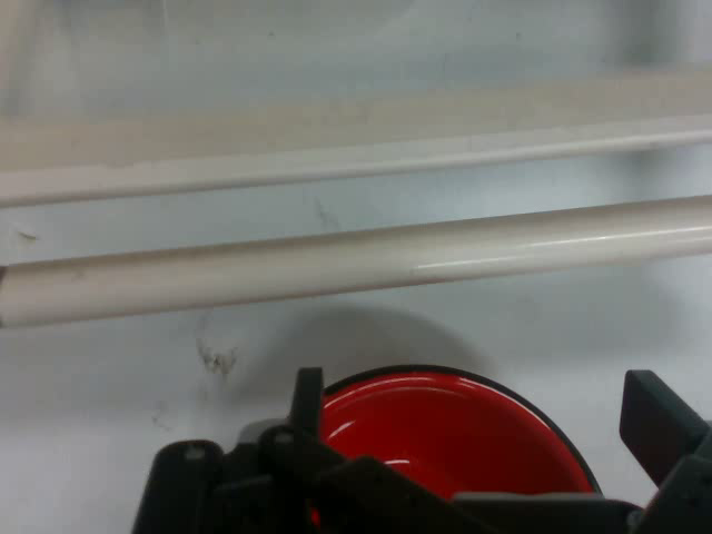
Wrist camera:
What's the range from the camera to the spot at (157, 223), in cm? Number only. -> 36
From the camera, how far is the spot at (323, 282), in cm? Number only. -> 26
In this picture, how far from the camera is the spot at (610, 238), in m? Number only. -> 0.26
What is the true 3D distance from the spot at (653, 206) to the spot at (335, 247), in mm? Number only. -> 129
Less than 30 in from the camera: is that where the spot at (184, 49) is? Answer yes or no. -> yes
